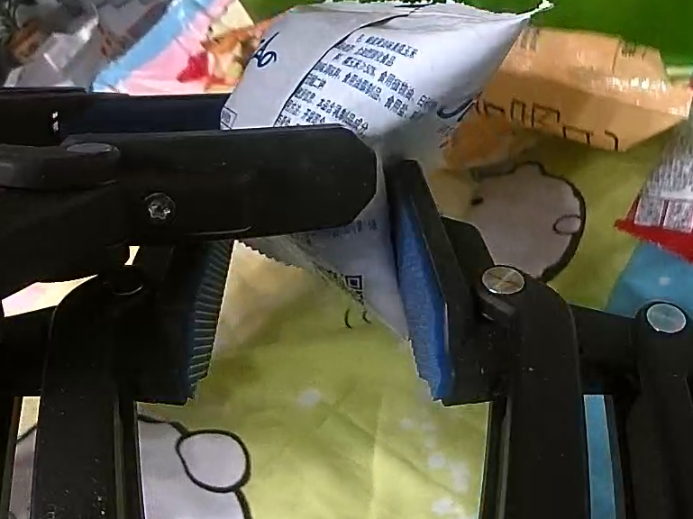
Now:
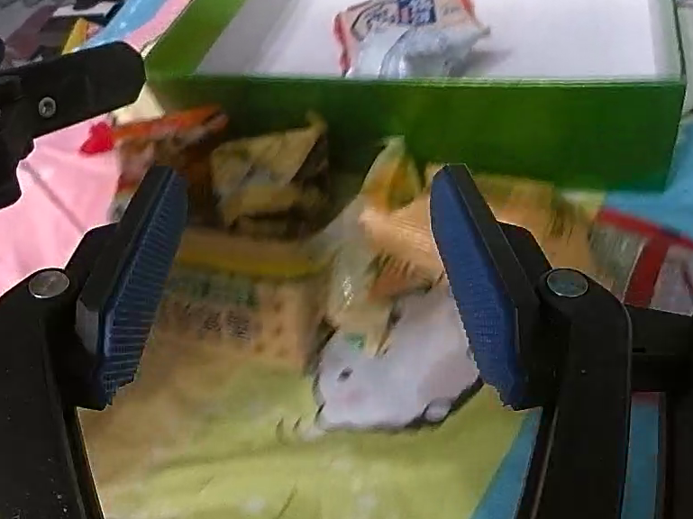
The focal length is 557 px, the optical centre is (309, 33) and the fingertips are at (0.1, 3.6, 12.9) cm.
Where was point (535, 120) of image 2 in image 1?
out of view
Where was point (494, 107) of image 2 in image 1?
out of view
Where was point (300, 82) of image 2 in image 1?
out of view
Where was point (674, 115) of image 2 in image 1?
out of view
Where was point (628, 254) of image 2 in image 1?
out of view
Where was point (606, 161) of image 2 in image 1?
[691, 26]
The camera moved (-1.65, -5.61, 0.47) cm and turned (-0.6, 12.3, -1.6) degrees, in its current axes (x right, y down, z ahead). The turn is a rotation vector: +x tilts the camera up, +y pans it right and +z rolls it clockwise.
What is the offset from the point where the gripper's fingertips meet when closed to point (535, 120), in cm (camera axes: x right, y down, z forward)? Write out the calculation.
Same point in image 1: out of view, so can't triangulate
Estimated depth: about 20.3 cm
Right of the camera: about 8.8 cm
Down from the camera: about 3.4 cm
Offset = (right, down, depth) - fingertips = (8.8, 3.4, 20.3) - (0.1, 3.6, 12.9) = (8.7, -0.2, 7.4) cm
Is that point where the fingertips would close? no
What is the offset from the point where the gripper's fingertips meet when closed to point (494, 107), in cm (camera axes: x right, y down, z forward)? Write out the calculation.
Same point in image 1: out of view, so can't triangulate
Estimated depth: about 20.7 cm
Right of the camera: about 7.2 cm
Down from the camera: about 2.9 cm
Offset = (right, down, depth) - fingertips = (7.2, 2.9, 20.7) - (0.1, 3.6, 12.9) = (7.1, -0.7, 7.8) cm
Is that point where the fingertips would close? no
